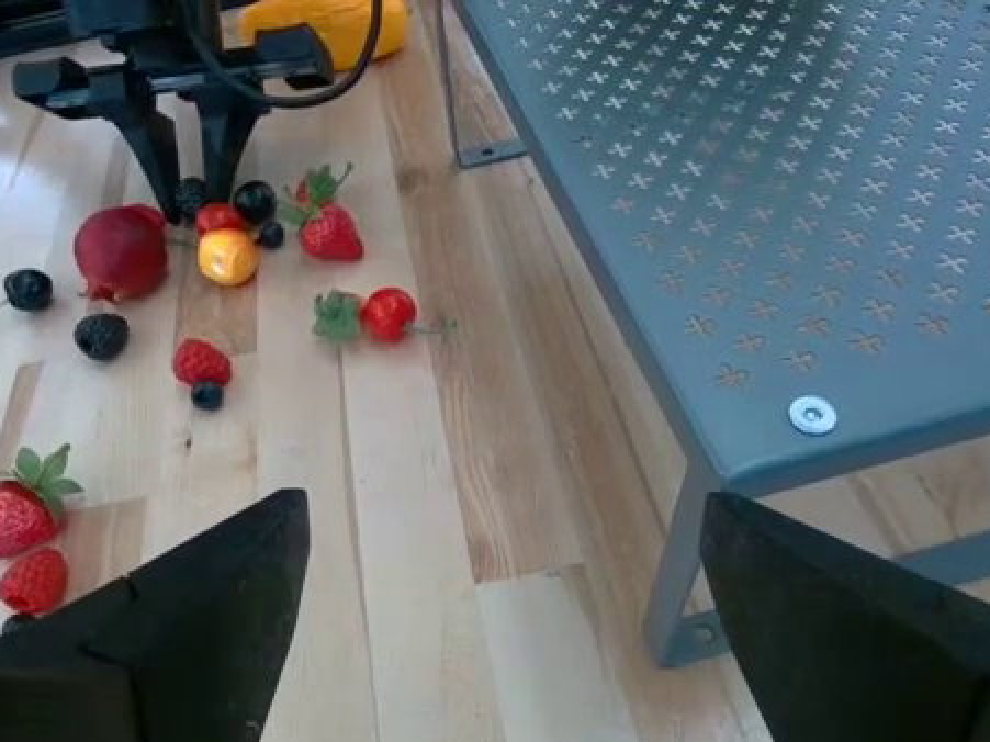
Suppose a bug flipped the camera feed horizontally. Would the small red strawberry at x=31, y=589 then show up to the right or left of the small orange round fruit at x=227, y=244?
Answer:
Right
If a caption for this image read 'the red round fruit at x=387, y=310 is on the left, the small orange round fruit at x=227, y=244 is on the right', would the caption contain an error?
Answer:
Yes
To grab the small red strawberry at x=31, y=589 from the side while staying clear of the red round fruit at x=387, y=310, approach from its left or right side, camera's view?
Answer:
Left
